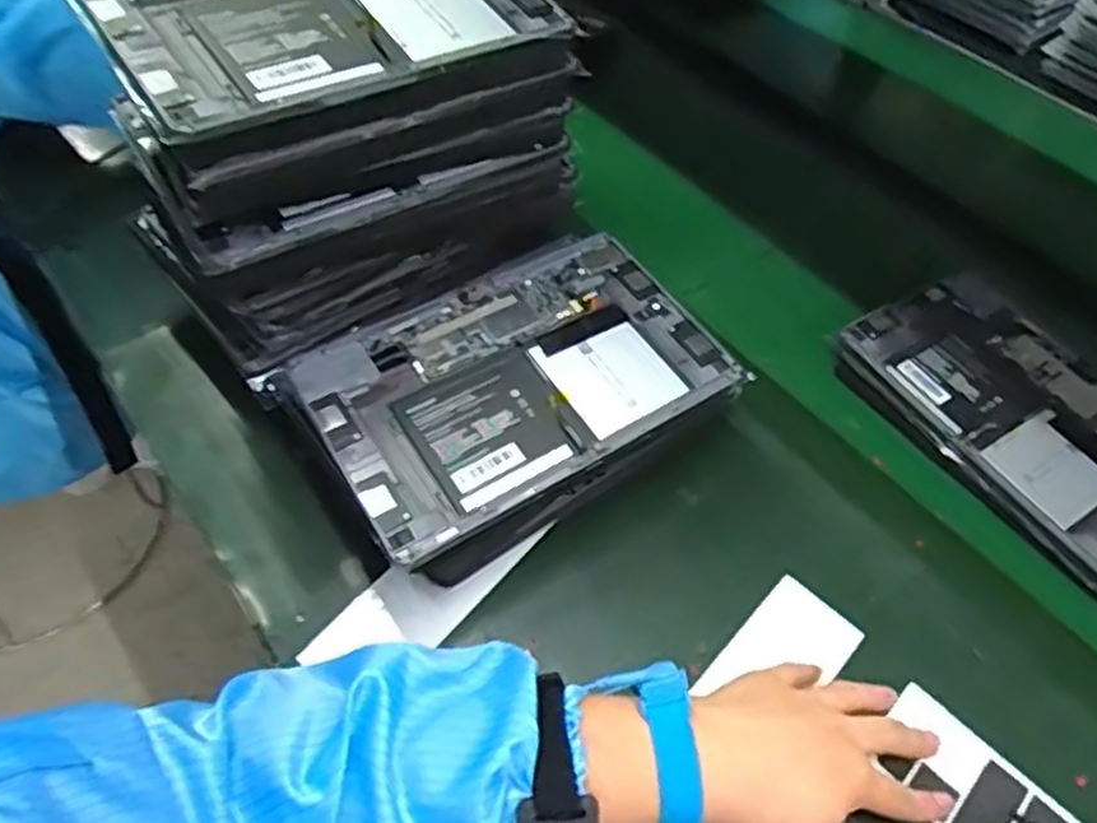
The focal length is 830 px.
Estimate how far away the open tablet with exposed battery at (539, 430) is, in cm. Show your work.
Edges: (351, 499), (668, 292)
True span ≈ 24.7 cm
Span in the image = √((668 − 351)² + (499 − 292)²) = 379 px
Distance = focal length × true span / span in the image = 830 × 24.7 / 379 = 54.1 cm
